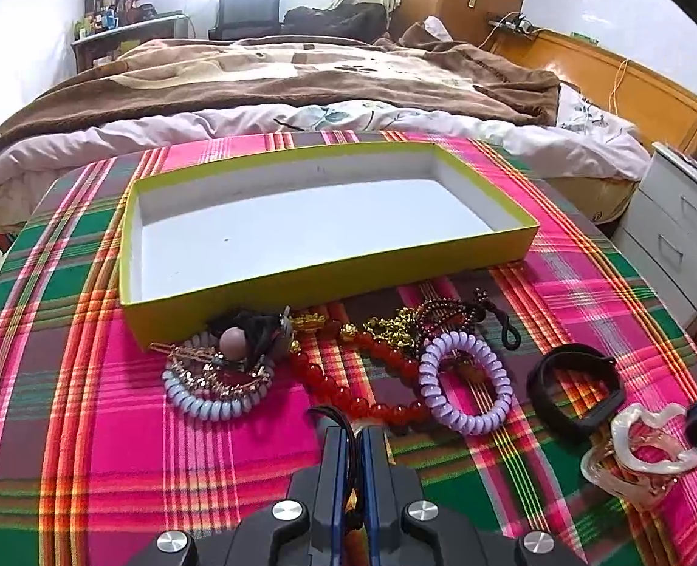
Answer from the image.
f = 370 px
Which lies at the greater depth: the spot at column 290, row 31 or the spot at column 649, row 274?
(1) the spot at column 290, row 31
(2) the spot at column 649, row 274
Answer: 1
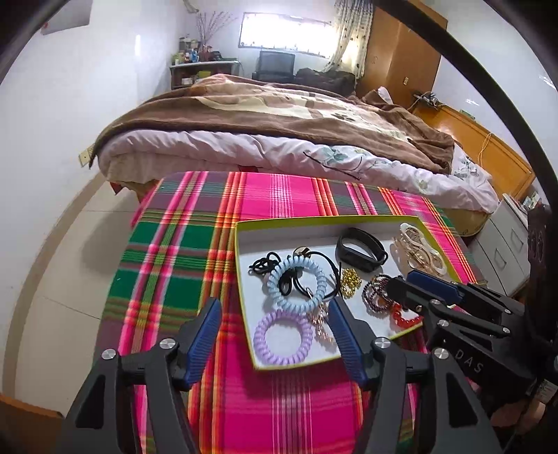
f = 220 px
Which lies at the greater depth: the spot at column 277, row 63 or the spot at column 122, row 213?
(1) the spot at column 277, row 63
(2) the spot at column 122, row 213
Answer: 1
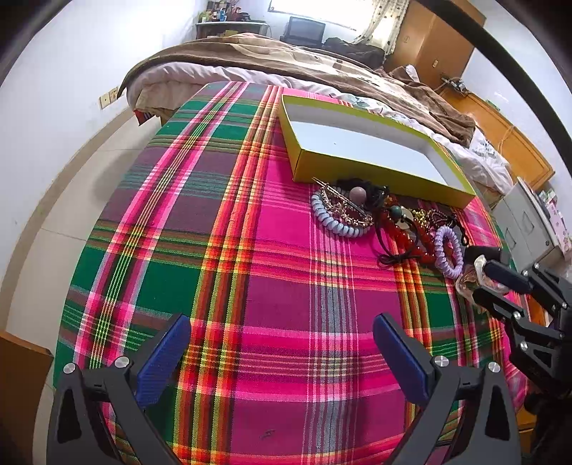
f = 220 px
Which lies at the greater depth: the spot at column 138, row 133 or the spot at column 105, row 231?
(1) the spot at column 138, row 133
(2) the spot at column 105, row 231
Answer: 1
